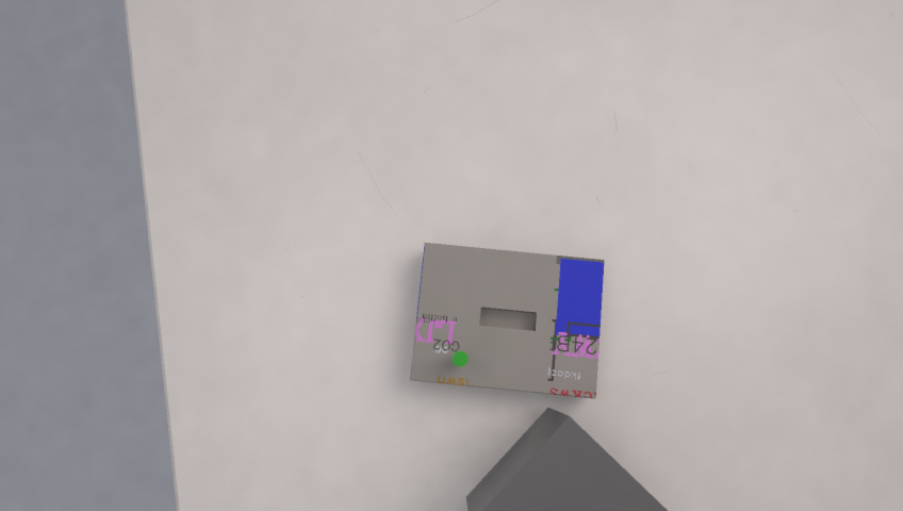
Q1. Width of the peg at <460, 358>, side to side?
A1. Around 6 millimeters.

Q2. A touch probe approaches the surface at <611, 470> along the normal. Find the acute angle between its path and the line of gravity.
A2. Around 0°.

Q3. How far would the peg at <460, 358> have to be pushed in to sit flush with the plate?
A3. Around 28 millimeters.

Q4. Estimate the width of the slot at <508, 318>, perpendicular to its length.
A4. Around 8 millimeters.

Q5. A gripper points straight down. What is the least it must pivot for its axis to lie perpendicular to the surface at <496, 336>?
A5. Around 0°.

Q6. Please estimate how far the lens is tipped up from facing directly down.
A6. Around 9°.

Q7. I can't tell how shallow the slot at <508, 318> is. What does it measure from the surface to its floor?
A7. Around 7 millimeters.

